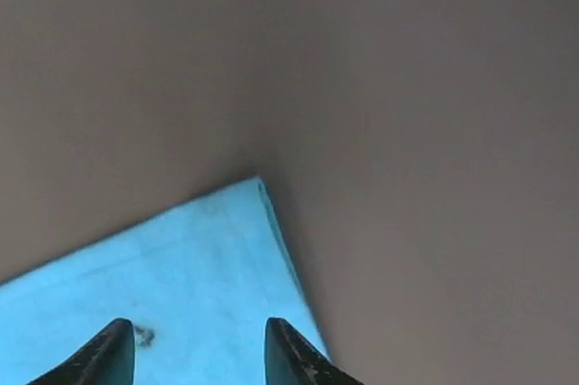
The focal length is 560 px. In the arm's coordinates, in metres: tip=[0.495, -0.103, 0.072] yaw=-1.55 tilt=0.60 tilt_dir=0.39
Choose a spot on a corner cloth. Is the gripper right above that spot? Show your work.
Corner cloth: at (197, 271)
Going straight down, the gripper lands at: (236, 265)
Offset right in the picture ≈ -0.015 m
Offset up in the picture ≈ -0.004 m
Picture right, in the arm's axes = (cos(yaw), sin(yaw)) = (cos(-1.55), sin(-1.55)) = (0.021, -1.000)
Picture up, in the arm's axes = (-sin(yaw), cos(yaw)) = (1.000, 0.021)
Move = offset right × picture right + offset up × picture up = -0.015 × (0.021, -1.000) + (-0.004) × (1.000, 0.021) = (-0.004, 0.015) m
Target = tip + move = (0.495, -0.103) + (-0.004, 0.015) = (0.491, -0.088) m
Length of the move = √((-0.004)² + 0.015²) = 0.016 m
Lined up (within 0.02 m)? 0.016 < 0.02, so yes
